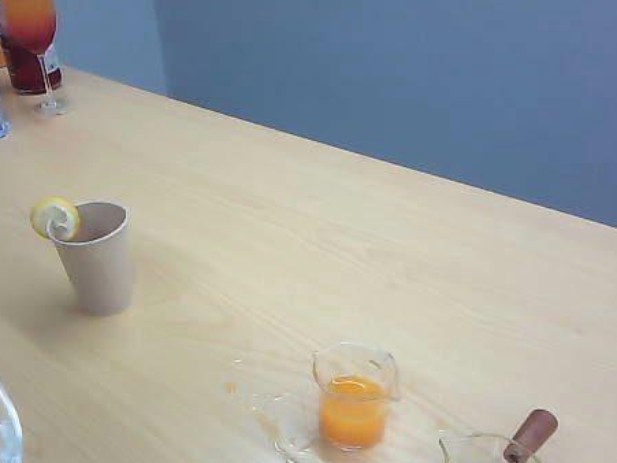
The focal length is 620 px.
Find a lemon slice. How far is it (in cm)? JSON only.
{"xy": [56, 213], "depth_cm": 58.1}
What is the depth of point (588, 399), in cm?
49.4
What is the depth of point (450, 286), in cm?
61.5
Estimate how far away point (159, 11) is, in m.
1.769
